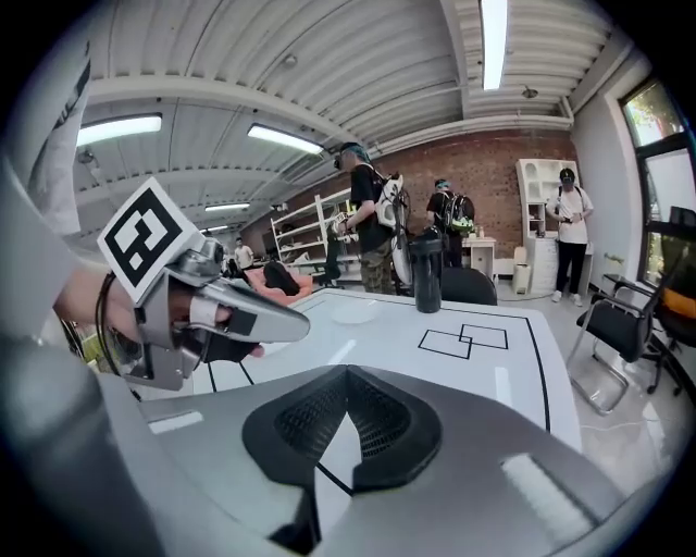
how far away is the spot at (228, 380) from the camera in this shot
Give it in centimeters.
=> 26.5
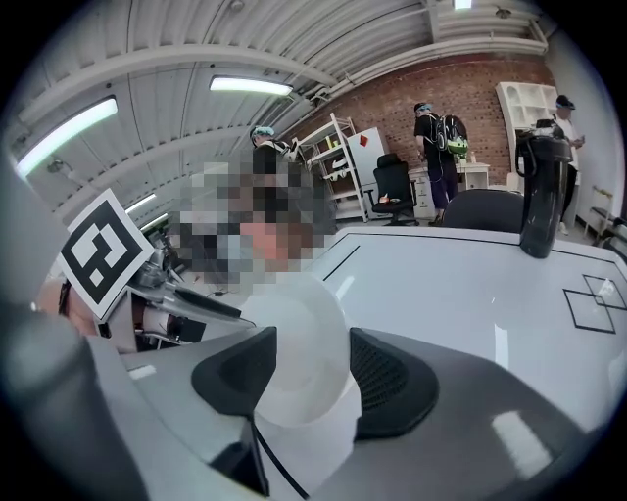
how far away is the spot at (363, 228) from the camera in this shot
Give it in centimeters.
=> 44.2
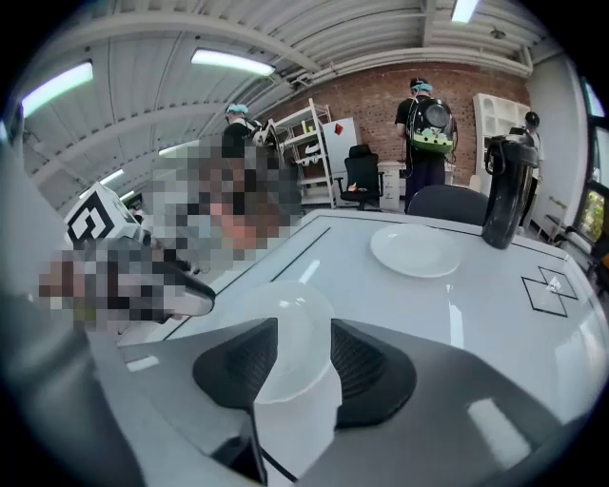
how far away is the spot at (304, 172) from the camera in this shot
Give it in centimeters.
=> 314.2
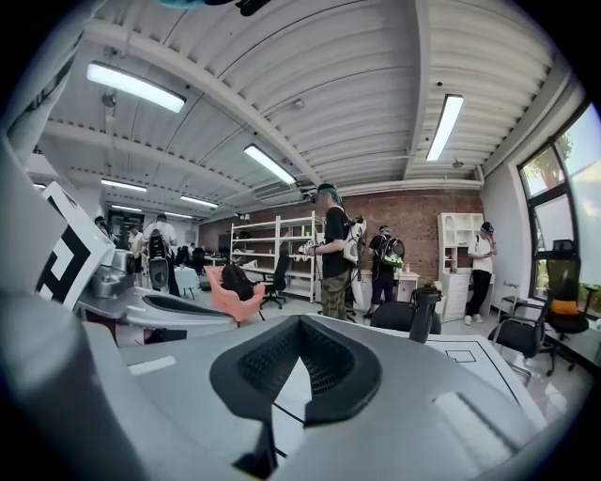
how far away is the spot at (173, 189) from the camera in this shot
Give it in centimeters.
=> 334.1
